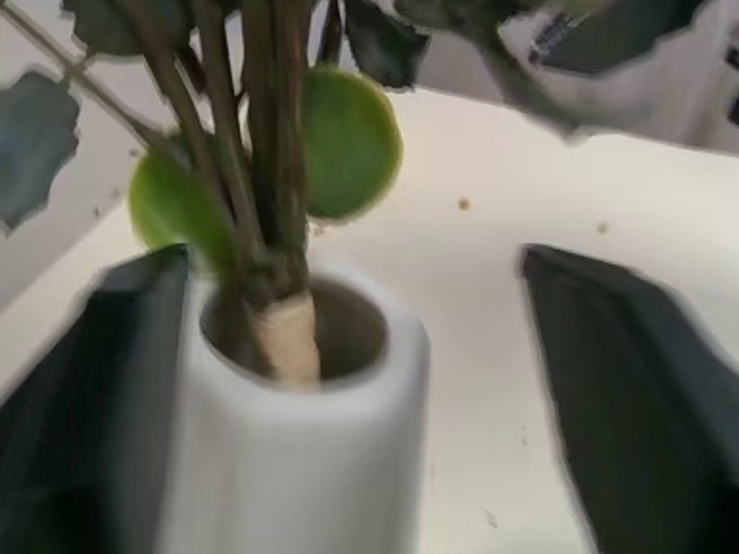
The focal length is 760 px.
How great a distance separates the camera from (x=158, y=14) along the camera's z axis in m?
0.11

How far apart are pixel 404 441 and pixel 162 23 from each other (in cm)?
7.4

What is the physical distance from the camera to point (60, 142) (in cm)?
10.9

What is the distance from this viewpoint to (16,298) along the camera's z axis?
320 mm

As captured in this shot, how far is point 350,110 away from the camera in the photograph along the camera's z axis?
0.12 m

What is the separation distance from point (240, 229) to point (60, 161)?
3.0 centimetres

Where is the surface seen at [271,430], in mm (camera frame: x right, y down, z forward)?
(-14, 22, 110)

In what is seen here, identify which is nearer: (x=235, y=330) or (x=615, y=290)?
(x=615, y=290)

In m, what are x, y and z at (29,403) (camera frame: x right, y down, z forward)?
(-0.032, 0.012, 0.070)

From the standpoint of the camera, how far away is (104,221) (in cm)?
38.0

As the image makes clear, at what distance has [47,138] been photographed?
108 mm

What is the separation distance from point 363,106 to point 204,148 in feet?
0.09

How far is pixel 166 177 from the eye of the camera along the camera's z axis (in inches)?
4.90

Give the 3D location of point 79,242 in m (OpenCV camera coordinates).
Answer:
(-0.143, -0.017, 0.362)

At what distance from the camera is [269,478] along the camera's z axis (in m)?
0.11

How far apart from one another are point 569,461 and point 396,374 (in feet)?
0.09

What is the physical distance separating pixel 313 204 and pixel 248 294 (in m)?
0.02

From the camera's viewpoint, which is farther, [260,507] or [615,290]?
[260,507]

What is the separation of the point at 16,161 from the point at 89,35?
0.02m

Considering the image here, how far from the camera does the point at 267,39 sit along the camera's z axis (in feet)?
0.35
